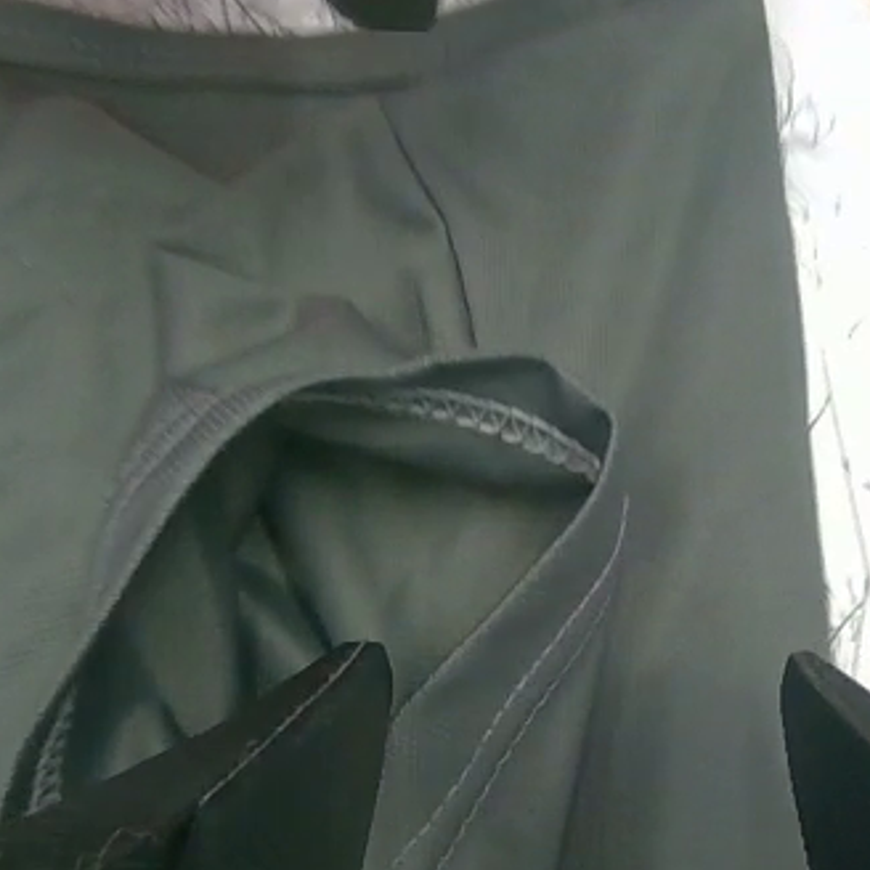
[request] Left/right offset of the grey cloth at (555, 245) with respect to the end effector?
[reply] Left by 0.5 cm
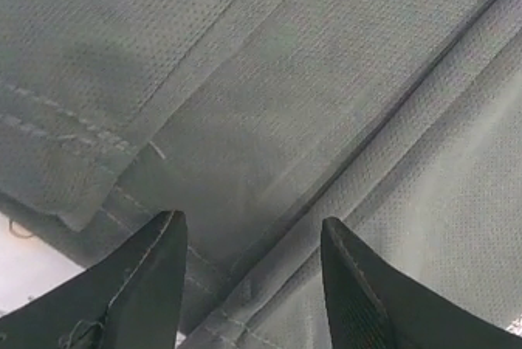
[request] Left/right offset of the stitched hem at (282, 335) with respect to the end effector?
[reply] Right by 1.0 cm
